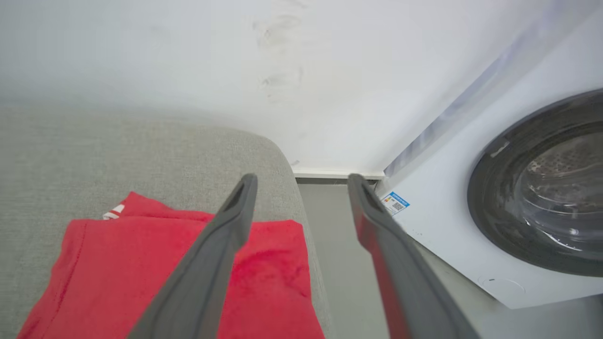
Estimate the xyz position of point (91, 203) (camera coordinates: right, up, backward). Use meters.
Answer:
(-0.215, -0.039, -0.230)

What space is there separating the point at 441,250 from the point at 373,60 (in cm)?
64.1

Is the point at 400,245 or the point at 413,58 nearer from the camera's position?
the point at 400,245

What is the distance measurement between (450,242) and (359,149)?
16.60 inches

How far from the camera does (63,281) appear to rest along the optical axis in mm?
171

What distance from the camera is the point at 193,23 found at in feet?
1.18

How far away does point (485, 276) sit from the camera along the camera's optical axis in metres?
0.73

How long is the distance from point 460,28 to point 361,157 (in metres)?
0.39

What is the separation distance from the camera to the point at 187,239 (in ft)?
0.74

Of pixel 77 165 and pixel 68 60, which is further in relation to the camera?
pixel 68 60

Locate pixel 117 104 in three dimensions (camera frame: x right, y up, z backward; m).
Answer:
(-0.346, 0.117, -0.427)

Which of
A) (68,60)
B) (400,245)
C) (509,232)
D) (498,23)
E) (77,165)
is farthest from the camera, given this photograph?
(509,232)

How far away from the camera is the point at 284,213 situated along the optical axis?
0.32 m

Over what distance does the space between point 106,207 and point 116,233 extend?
45mm

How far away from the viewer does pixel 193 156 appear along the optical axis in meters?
0.33

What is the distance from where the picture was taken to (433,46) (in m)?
0.47

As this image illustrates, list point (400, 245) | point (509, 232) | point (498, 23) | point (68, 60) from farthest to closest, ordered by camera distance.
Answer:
1. point (509, 232)
2. point (498, 23)
3. point (68, 60)
4. point (400, 245)

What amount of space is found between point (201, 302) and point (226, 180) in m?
0.27

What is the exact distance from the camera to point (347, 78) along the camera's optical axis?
49.2 cm

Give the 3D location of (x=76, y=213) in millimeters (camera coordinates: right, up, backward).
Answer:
(-220, -47, -218)

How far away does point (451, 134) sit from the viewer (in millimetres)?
561

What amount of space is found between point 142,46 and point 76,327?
0.39 m

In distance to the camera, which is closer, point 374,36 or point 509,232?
point 374,36
